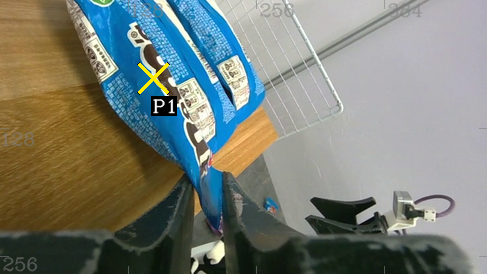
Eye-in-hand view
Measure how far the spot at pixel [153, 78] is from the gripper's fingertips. 5 cm
